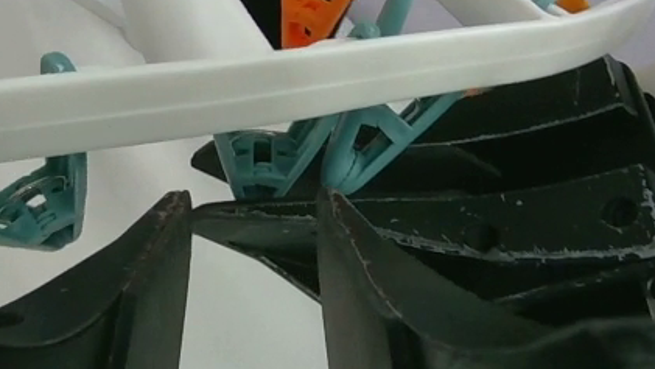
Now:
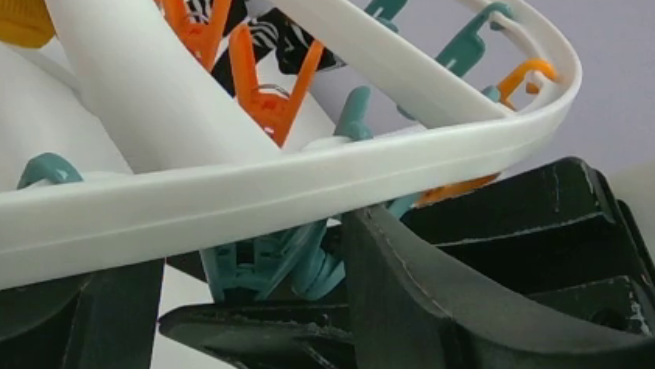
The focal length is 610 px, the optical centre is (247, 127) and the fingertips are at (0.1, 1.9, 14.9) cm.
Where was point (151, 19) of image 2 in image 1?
out of view
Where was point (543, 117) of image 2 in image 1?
[596, 19]
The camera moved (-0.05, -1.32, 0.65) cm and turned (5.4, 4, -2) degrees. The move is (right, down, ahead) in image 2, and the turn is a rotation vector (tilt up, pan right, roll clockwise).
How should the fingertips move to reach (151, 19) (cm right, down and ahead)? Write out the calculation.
Same point in image 1: out of view, so can't triangulate
Estimated depth: about 14.9 cm
Right of the camera = (x - centre x) * depth / focal length = (151 - 247) * 14.9 / 610 = -2.3 cm
Down from the camera = (y - centre y) * depth / focal length = (19 - 127) * 14.9 / 610 = -2.6 cm
Offset = (right, down, depth) - fingertips = (-2.3, -2.6, 14.9) - (0.1, 1.9, 14.9) = (-2.4, -4.5, 0.0) cm
Between the fingers? no
